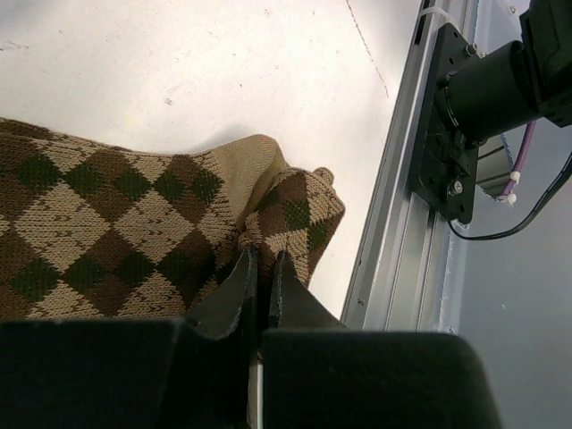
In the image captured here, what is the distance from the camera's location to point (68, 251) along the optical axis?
0.413 feet

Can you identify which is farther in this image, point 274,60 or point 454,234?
point 454,234

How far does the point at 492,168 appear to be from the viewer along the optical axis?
0.341 metres

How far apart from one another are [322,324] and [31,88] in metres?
0.150

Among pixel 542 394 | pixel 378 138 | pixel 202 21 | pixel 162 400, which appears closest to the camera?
pixel 162 400

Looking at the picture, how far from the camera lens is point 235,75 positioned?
19.9 centimetres

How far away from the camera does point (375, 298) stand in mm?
219

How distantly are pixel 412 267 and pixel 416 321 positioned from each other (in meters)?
0.036

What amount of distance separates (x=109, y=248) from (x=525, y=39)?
28.5 cm

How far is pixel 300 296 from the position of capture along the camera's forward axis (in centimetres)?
9.4

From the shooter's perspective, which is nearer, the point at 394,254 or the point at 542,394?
the point at 394,254

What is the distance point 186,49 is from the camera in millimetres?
185

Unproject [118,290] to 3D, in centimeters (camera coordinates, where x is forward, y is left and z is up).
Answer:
(13.2, 6.3, -2.8)

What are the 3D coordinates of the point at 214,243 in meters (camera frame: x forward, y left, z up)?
(0.155, 0.031, -0.012)

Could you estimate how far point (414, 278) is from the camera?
9.55 inches

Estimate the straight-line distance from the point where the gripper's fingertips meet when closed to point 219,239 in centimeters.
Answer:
2.6

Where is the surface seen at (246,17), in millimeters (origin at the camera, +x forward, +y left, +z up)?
(213, 24, 123)

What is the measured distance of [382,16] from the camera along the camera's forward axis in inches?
11.83

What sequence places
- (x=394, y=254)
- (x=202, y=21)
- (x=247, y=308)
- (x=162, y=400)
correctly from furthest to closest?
(x=394, y=254) → (x=202, y=21) → (x=247, y=308) → (x=162, y=400)

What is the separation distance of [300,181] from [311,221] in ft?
0.059

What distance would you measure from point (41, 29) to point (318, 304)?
163 mm

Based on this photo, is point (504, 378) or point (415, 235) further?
point (504, 378)

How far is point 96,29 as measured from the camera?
0.529 feet

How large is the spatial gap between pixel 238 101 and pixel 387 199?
12.3 cm

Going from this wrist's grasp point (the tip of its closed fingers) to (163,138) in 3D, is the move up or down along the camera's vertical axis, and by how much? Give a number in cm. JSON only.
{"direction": "up", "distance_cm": 5.5}

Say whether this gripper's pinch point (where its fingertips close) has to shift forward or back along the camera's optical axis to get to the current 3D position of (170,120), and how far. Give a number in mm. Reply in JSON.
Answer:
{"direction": "forward", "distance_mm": 22}

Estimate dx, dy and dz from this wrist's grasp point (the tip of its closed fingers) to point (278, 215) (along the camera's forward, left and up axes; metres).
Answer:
(-0.004, -0.003, 0.018)
